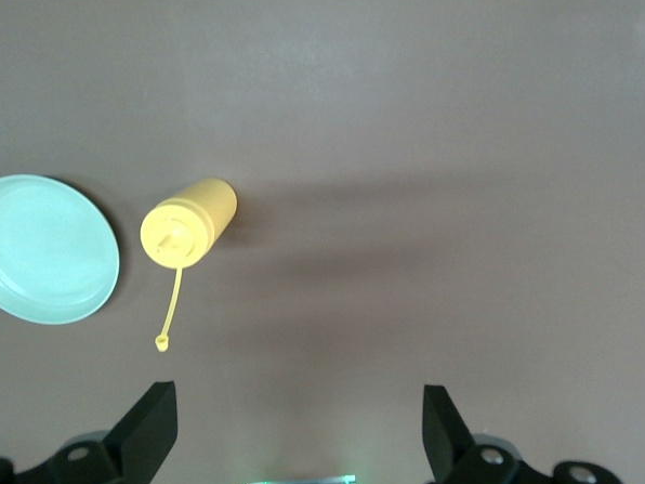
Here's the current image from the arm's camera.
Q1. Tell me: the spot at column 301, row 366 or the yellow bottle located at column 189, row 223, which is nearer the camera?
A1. The yellow bottle located at column 189, row 223.

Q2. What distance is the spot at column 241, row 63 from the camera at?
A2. Approximately 0.496m.

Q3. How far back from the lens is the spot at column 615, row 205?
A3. Approximately 0.547m.

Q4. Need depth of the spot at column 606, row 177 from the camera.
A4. Approximately 0.536m.

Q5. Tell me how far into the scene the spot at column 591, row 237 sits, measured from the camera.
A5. Approximately 0.560m.

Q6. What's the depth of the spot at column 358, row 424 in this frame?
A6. Approximately 0.649m.

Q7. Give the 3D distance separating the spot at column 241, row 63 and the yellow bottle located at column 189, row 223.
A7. Approximately 0.227m.

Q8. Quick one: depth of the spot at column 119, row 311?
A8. Approximately 0.592m.

